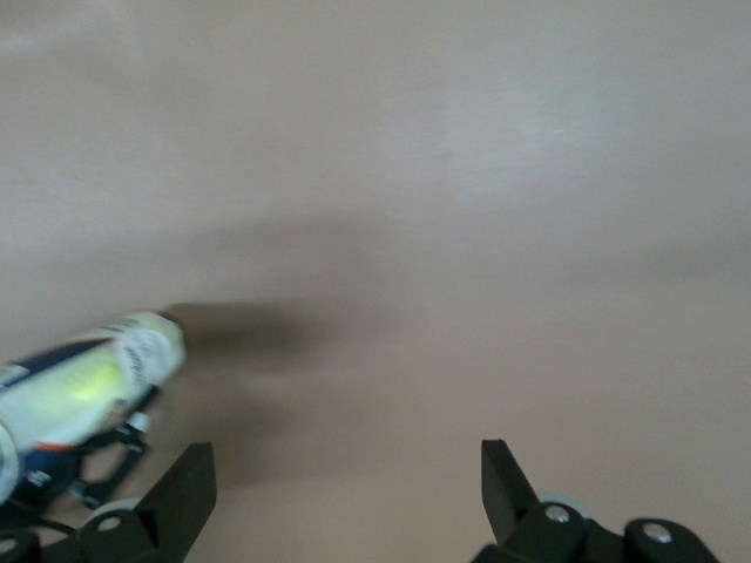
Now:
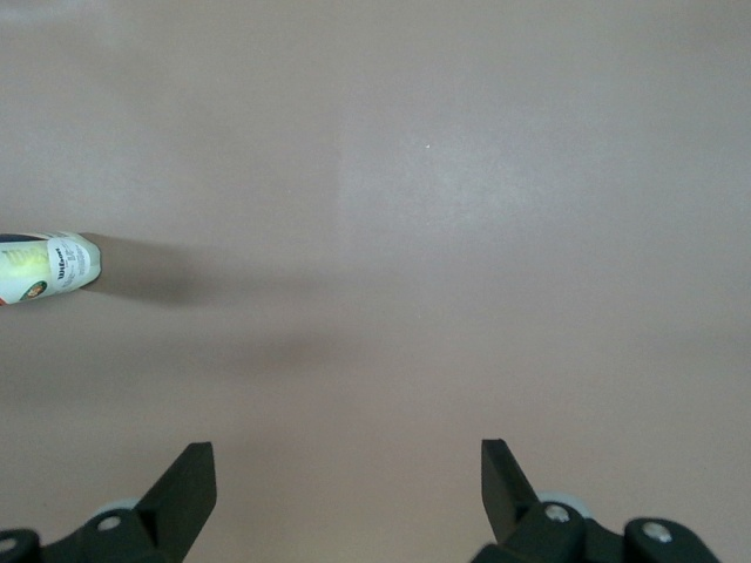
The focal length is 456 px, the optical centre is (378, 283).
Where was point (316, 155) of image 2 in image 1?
[419, 163]
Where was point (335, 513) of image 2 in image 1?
out of view
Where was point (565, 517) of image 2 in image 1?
on the gripper
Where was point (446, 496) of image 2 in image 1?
hidden
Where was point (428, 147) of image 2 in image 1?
[561, 131]
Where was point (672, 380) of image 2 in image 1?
out of view
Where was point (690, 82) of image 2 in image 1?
out of view
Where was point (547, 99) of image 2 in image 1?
[715, 42]
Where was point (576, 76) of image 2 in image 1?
out of view
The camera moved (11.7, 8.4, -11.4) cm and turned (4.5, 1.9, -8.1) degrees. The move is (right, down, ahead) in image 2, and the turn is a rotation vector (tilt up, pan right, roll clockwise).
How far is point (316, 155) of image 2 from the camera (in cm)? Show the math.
Match in image 1: (419, 163)
Lens distortion: small
Without the rotation = (419, 163) rotated by (-4.5, -1.9, 8.1) degrees = (417, 207)
Parallax in x = 417 - 316 = 101 px
Pixels from centre = 417 - 378 = 39 px
Depth = (focal length * move right - pixels from centre * move ahead) / parallax = (456 * 11.7 - 39 * (-11.4)) / 101 = (5335.2 - (-444.6)) / 101 = 5779.8 / 101 = 57.2 cm
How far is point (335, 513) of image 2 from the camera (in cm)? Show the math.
Match in image 1: out of view, so can't triangulate
Depth ≈ 63.3 cm
